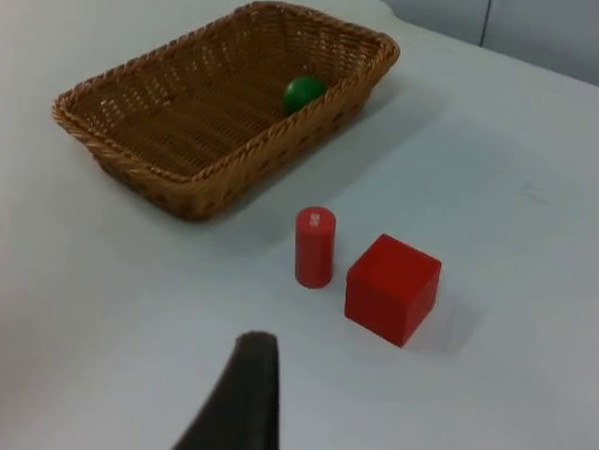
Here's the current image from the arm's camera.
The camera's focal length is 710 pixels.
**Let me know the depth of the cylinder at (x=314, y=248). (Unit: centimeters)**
about 51.0 cm

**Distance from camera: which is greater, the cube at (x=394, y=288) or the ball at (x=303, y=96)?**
the ball

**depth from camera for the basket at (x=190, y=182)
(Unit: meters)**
about 0.534 m

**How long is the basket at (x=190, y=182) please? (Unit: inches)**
about 11.8 in

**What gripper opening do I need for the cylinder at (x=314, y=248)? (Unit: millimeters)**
about 28 mm

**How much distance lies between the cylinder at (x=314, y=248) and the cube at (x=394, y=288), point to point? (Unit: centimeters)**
about 6.6 cm

